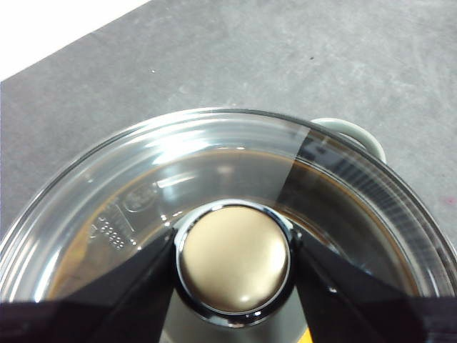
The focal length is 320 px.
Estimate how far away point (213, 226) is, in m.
0.115
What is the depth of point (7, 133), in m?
0.396
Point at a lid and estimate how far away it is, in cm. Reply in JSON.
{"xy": [129, 191], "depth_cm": 19.8}
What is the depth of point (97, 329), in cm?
7.1
